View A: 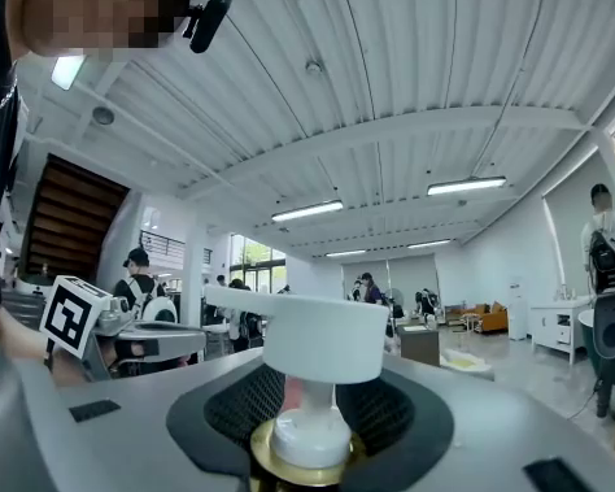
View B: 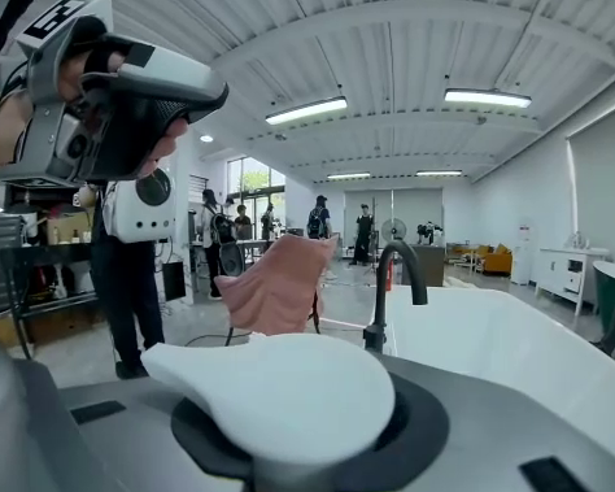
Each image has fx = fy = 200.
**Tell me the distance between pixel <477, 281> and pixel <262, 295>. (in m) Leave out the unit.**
3.94

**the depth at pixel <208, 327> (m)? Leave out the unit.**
1.65

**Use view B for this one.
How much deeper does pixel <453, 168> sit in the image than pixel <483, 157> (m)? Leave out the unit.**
0.63

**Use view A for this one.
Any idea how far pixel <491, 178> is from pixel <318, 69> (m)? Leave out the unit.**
2.55

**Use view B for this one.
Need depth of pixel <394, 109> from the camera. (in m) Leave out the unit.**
2.60

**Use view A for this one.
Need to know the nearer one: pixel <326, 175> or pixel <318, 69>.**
pixel <318, 69>

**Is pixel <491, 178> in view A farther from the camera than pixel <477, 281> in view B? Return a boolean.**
false

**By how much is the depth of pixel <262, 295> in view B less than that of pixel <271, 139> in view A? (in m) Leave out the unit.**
0.95

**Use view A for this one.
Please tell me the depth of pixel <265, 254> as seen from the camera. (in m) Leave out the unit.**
5.28

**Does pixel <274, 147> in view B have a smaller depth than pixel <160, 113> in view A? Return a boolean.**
false

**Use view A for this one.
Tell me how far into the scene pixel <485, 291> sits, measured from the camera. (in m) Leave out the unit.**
3.83

